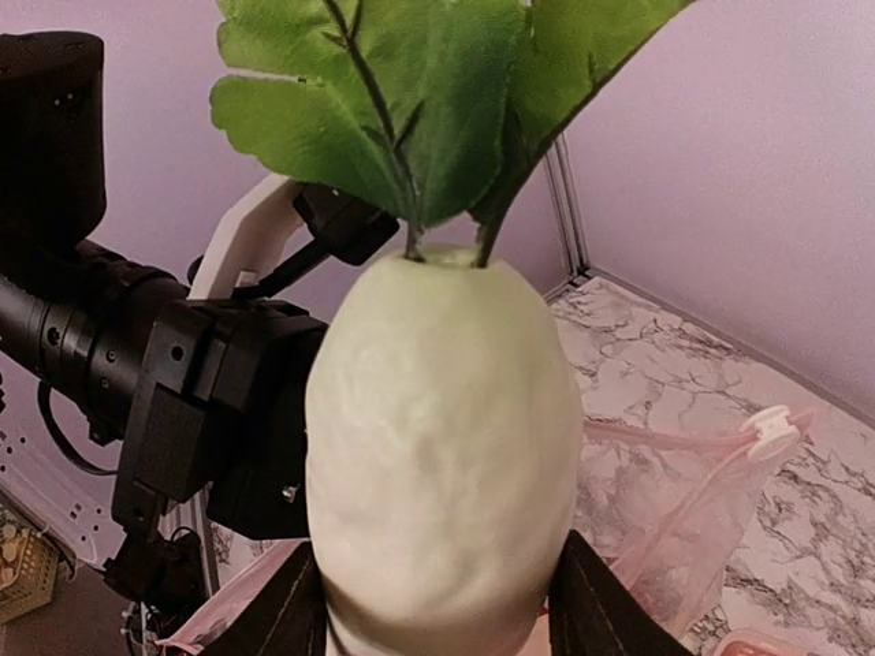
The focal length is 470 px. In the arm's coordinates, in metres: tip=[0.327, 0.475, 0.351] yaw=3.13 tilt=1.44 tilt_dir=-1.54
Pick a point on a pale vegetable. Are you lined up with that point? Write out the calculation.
Pale vegetable: at (445, 397)
Going straight down, the gripper lands at: (431, 563)
Gap right in the picture ~ 0.017 m
Gap up in the picture ~ -0.002 m
Picture right, in the arm's axes = (cos(yaw), sin(yaw)) = (cos(3.13), sin(3.13)) = (-1.000, 0.012)
Picture up, in the arm's axes = (-sin(yaw), cos(yaw)) = (-0.012, -1.000)
Move = gap right * picture right + gap up * picture up = 0.017 * (-1.000, 0.012) + (-0.002) * (-0.012, -1.000) = (-0.017, 0.002) m
Goal = tip + move = (0.327, 0.475) + (-0.017, 0.002) = (0.310, 0.477) m
Length of the move = sqrt((-0.017)**2 + 0.002**2) = 0.017 m
Lined up (within 0.02 m)? 0.017 < 0.02, so yes
